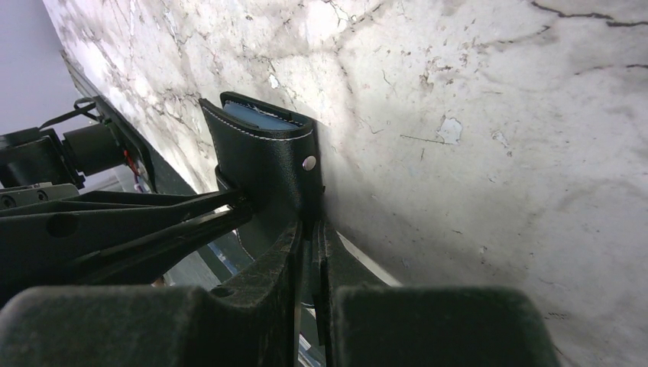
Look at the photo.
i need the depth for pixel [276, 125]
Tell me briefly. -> Roughly 5.5 inches from the viewpoint.
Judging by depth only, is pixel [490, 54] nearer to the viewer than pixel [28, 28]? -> yes
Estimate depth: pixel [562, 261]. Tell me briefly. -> Estimated at 3.2 inches.
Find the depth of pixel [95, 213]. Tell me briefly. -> About 4.7 inches.
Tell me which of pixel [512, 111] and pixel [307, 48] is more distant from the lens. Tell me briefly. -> I think pixel [307, 48].
